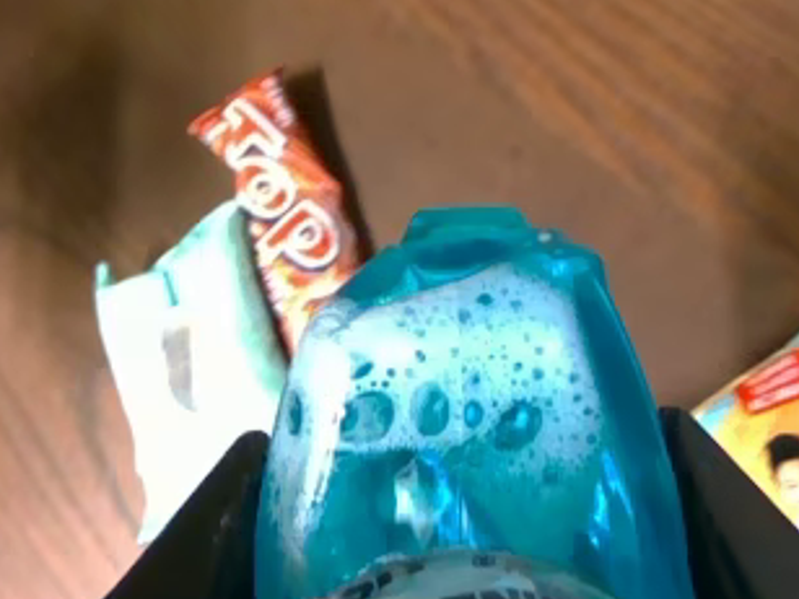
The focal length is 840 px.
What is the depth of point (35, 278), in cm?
41.5
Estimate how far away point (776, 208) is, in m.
0.34
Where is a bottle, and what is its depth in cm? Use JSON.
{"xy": [476, 530], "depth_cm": 7.0}
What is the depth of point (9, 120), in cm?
44.3
